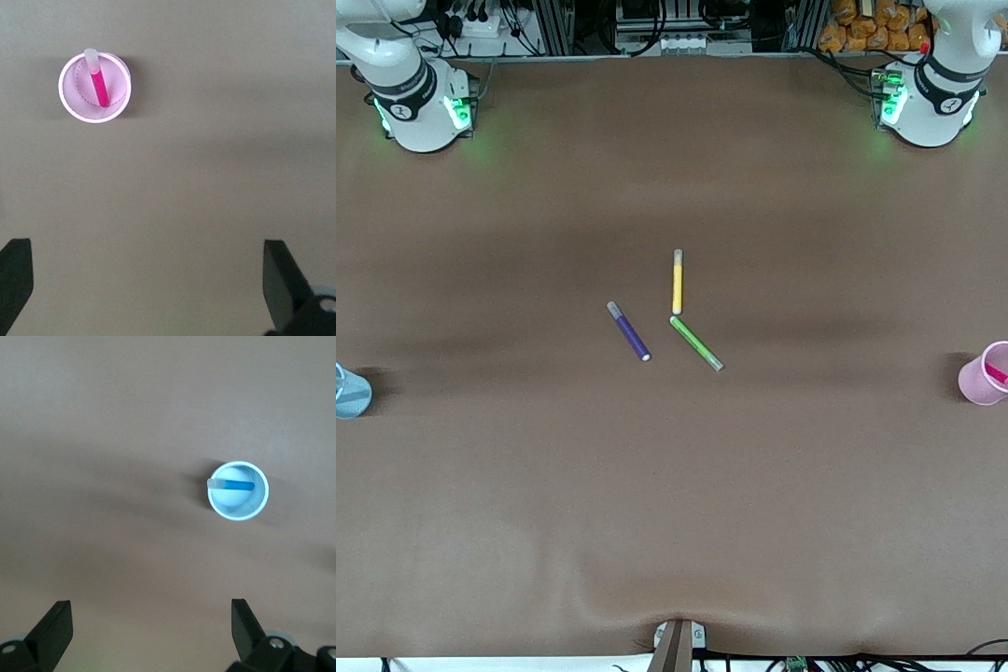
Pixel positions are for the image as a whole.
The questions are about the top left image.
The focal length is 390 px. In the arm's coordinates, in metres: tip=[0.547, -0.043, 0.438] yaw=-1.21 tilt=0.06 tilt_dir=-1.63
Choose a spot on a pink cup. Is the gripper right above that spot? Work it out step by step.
Pink cup: pixel (69, 100)
Spot straight below the gripper: (151, 124)
Offset right in the picture: about -0.105 m
Offset up in the picture: about 0.046 m
Picture right, in the arm's axes = (cos(yaw), sin(yaw)) = (cos(-1.21), sin(-1.21)) = (0.353, -0.936)
Picture up, in the arm's axes = (-sin(yaw), cos(yaw)) = (0.936, 0.353)
Move = offset right * picture right + offset up * picture up = -0.105 * (0.353, -0.936) + 0.046 * (0.936, 0.353) = (0.006, 0.115) m
New position = tip + move = (0.547, -0.043) + (0.006, 0.115) = (0.553, 0.072) m
Length of the move = sqrt(0.006^2 + 0.115^2) = 0.115 m
Lined up (within 0.02 m)? 0.115 >= 0.02, so no
